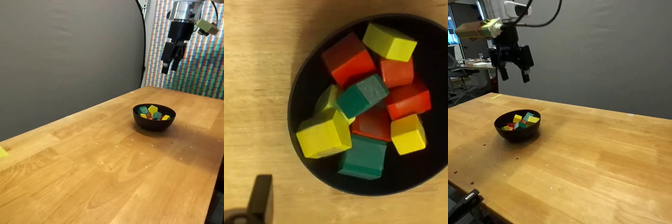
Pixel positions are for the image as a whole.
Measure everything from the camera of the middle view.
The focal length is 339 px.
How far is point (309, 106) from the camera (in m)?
0.347
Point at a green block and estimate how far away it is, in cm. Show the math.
Pixel: (363, 95)
Edges: (340, 109), (383, 83)
Apparent size = √((383 − 340)² + (109 − 83)²) = 50 px
Real size ≈ 4.6 cm
Depth = focal length × real size / apparent size = 339 × 4.6 / 50 = 31.2 cm
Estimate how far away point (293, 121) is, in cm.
31.1
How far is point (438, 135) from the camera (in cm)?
34.8
